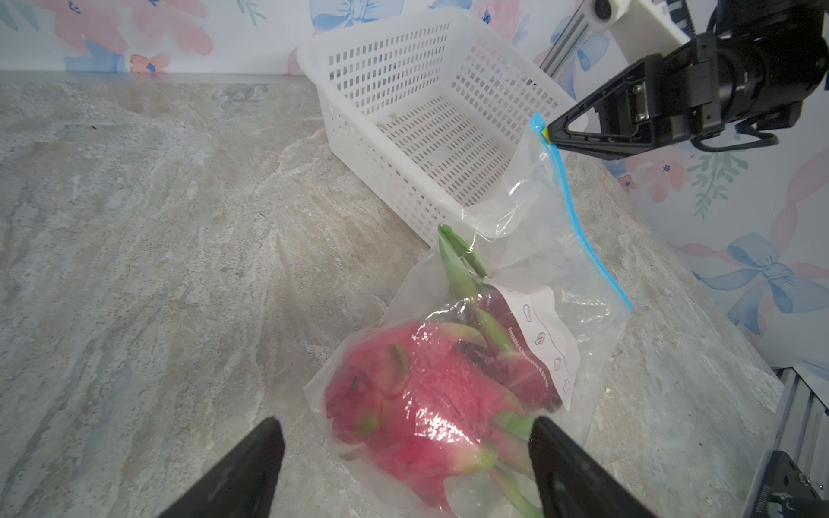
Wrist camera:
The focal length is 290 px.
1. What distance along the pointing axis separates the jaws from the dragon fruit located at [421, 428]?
4.4 cm
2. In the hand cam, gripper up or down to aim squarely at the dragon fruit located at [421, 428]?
down
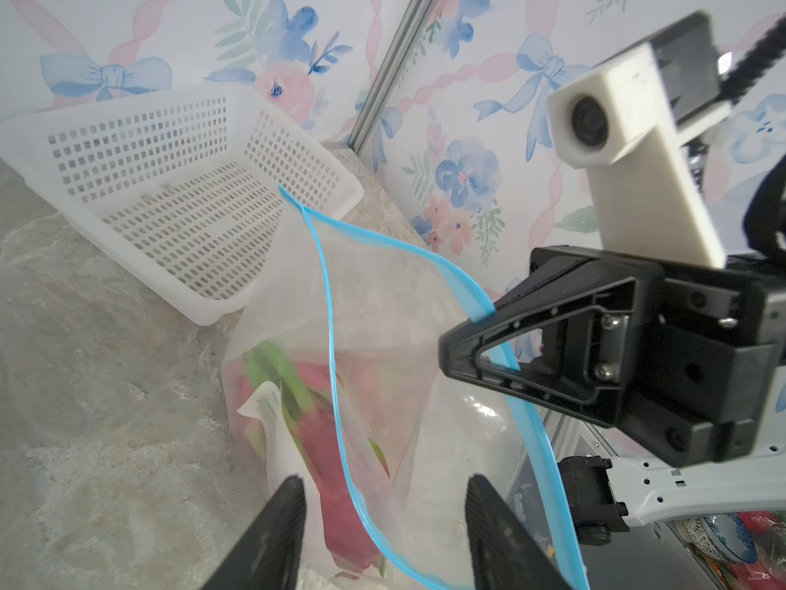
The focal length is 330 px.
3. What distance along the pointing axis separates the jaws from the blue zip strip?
6.6 cm
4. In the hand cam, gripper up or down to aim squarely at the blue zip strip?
up
